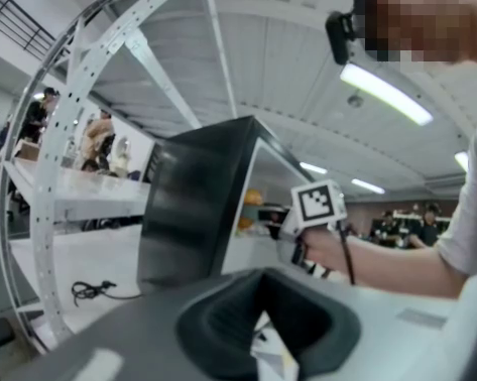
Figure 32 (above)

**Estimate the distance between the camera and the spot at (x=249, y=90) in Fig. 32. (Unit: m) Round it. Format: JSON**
{"answer_m": 2.3}

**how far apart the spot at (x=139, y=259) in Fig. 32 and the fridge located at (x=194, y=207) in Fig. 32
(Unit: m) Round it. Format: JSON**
{"answer_m": 0.3}

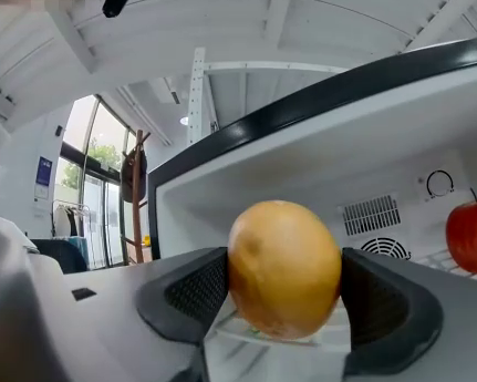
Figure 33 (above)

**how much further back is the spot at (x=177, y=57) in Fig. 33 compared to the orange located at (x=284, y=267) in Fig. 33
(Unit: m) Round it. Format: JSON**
{"answer_m": 1.3}

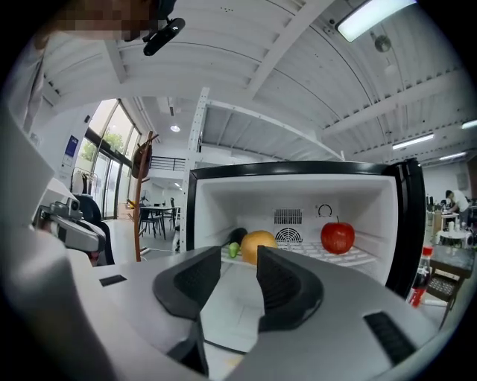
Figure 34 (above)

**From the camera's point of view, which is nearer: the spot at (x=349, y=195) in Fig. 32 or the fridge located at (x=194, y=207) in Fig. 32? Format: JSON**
{"answer": "fridge located at (x=194, y=207) in Fig. 32"}

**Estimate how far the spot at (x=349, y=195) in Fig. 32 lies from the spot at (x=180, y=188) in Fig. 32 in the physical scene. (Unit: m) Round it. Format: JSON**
{"answer_m": 5.8}

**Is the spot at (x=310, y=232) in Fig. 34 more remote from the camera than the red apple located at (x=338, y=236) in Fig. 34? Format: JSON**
{"answer": true}

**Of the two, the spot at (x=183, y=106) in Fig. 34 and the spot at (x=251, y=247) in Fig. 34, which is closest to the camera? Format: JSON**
{"answer": "spot at (x=251, y=247) in Fig. 34"}

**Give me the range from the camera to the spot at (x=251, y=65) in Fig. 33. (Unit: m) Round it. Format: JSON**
{"answer_m": 0.6}

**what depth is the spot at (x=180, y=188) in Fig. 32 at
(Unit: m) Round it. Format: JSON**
{"answer_m": 0.3}

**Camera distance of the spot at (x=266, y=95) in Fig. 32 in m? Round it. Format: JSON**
{"answer_m": 2.3}

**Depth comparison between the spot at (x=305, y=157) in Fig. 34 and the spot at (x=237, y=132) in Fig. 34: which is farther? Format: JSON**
{"answer": "spot at (x=305, y=157) in Fig. 34"}

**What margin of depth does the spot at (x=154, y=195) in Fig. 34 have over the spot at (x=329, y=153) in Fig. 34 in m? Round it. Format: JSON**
{"answer_m": 4.5}

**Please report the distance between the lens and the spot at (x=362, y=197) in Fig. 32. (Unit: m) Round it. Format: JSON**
{"answer_m": 4.1}

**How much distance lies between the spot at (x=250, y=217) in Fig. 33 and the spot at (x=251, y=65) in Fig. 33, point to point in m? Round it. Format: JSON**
{"answer_m": 0.8}

